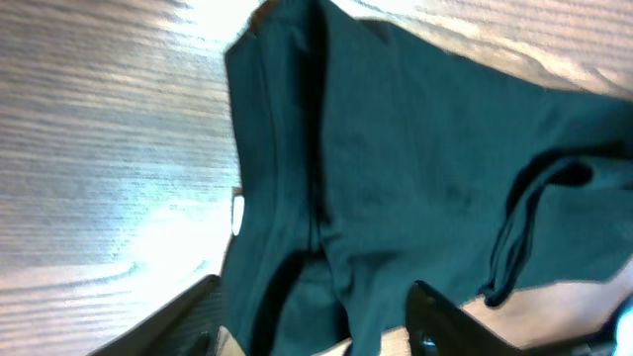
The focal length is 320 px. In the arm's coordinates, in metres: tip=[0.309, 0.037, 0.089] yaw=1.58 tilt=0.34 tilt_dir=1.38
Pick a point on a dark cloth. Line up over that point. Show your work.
Dark cloth: pixel (438, 173)
Going straight down, the gripper lands at: (258, 155)
Offset right in the image ≈ 0.116 m
Offset up in the image ≈ -0.026 m
Image right, in the arm's axes = (cos(yaw), sin(yaw)) = (cos(1.58), sin(1.58)) = (-0.009, 1.000)
Image up, in the arm's axes = (-sin(yaw), cos(yaw)) = (-1.000, -0.009)
Move = offset right * image right + offset up * image up = 0.116 * (-0.009, 1.000) + (-0.026) * (-1.000, -0.009) = (0.025, 0.116) m
Goal = tip + move = (0.309, 0.037) + (0.025, 0.116) = (0.334, 0.153) m
Length of the move = sqrt(0.025^2 + 0.116^2) = 0.119 m
Lined up before moving (within 0.02 m)? 0.119 >= 0.02, so no
